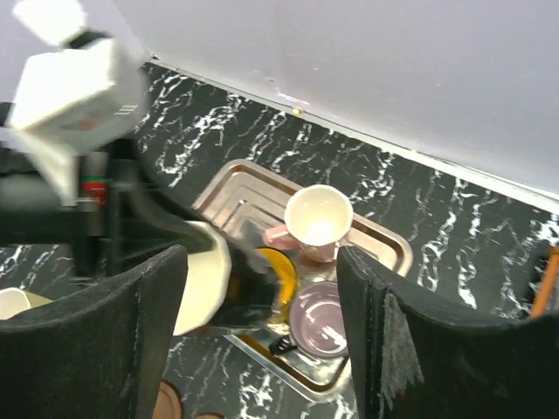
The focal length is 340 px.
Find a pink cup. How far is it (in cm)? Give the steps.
Location: (319, 211)
Edge pixels: (286, 209), (344, 238)
Size in the image = sqrt((344 - 286)^2 + (238 - 209)^2) = 65 px
True size ≈ 8.2 cm
Depth = focal length * true size / size in the image = 340 * 8.2 / 65 = 42.9 cm
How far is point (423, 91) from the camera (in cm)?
49.2
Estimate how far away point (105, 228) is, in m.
0.202
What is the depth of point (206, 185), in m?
0.613
